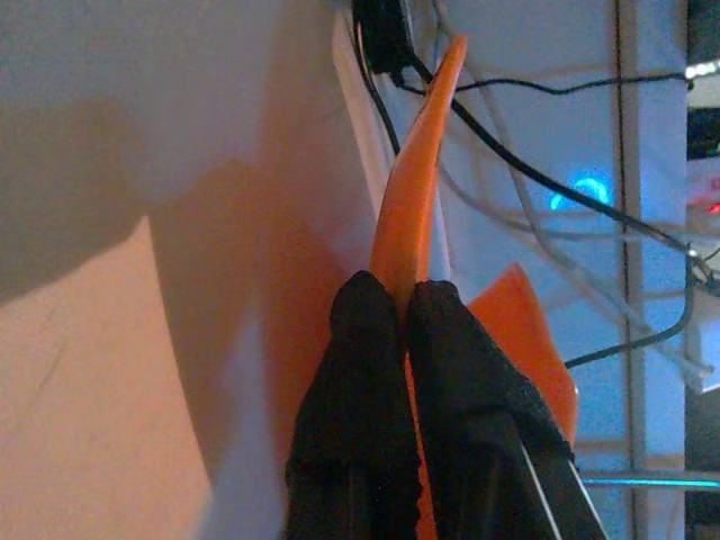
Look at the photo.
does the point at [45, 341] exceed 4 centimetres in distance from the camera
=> Yes.
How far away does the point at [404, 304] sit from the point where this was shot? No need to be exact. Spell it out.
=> Nine centimetres.
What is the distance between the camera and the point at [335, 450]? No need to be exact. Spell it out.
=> Six centimetres.
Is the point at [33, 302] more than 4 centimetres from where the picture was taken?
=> Yes.
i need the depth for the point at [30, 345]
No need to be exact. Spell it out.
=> Seven centimetres.
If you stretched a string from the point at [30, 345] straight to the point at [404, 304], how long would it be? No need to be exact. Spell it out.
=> Six centimetres.
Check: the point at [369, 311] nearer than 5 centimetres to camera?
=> No.
